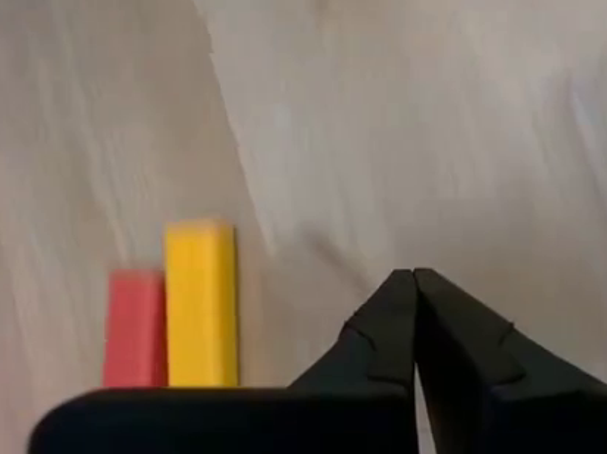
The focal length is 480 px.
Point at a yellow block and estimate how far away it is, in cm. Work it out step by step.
Location: (199, 241)
Endpoints: (166, 305), (235, 303)
Apparent size = √((235 − 166)² + (305 − 303)²) = 69 px
Real size ≈ 2.5 cm
Distance = focal length × real size ÷ apparent size = 480 × 2.5 ÷ 69 = 17.4 cm
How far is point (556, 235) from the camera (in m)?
0.144
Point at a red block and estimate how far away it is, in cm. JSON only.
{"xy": [134, 357], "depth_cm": 18.3}
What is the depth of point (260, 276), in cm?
18.0
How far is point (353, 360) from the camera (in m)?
0.063
